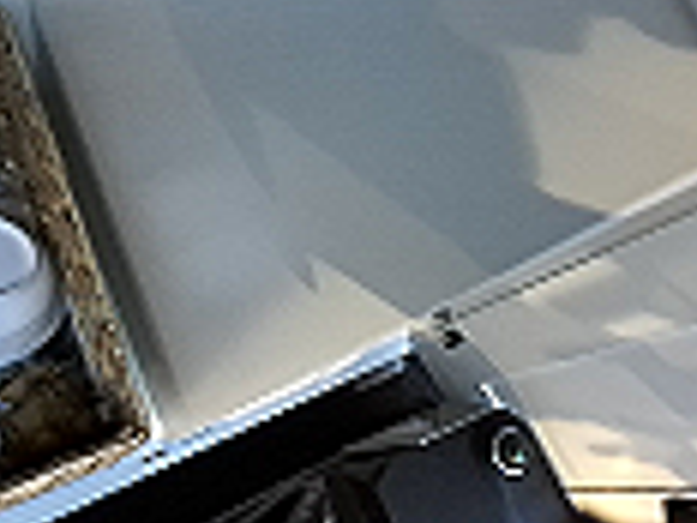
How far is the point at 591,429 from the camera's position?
2.179 ft

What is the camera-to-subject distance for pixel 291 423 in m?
0.812

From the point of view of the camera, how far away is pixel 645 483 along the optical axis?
0.633m

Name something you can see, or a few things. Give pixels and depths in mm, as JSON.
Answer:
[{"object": "woven basket", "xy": [63, 255], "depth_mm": 578}]

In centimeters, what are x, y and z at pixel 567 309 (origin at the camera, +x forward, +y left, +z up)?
(60.9, -25.7, -5.6)

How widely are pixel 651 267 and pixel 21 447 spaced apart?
0.645 metres

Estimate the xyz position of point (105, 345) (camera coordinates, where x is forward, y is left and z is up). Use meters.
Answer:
(0.529, 0.229, -0.080)

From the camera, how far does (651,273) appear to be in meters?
0.506

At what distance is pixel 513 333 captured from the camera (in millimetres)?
693

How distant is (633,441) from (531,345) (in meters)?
0.166

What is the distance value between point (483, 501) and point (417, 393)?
313 mm

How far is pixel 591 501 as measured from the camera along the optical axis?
718 mm

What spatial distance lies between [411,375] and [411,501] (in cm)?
35.2

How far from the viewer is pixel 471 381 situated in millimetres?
807

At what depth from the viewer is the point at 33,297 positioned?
0.569m
